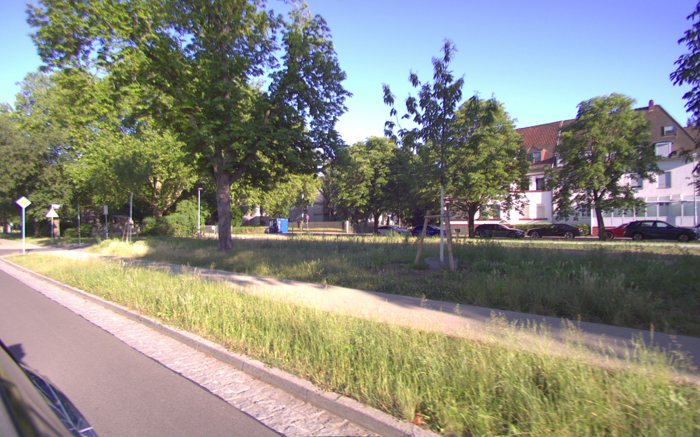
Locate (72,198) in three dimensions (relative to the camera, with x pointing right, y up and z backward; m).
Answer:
(-25.45, 1.74, -33.95)

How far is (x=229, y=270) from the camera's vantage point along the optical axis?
36.9 feet

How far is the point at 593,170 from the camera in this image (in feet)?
81.3

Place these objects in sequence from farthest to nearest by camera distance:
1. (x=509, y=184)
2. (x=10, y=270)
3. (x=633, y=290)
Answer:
1. (x=509, y=184)
2. (x=10, y=270)
3. (x=633, y=290)

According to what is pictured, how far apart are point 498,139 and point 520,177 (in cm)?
358

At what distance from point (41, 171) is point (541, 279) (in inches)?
1708

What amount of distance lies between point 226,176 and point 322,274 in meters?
7.83

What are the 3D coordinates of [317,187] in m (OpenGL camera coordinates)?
(-4.52, 4.87, -61.11)

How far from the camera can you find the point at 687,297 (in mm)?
5408

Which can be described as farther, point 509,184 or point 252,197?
point 252,197

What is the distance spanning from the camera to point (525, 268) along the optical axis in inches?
313

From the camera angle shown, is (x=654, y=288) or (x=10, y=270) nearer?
(x=654, y=288)

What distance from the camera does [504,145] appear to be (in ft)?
103

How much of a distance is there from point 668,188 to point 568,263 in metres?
38.3

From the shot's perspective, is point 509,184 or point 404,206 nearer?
point 509,184

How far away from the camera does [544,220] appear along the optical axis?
4291 centimetres

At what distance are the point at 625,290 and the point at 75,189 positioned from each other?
4151 centimetres

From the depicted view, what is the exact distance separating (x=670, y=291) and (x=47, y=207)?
44.0 metres

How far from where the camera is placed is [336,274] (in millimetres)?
8824

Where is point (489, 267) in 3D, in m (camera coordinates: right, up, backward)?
(3.25, -1.09, -8.17)

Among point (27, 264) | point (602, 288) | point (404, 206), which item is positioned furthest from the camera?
point (404, 206)

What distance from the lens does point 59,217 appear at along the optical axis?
35225 millimetres

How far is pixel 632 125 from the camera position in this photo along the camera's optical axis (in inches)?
980
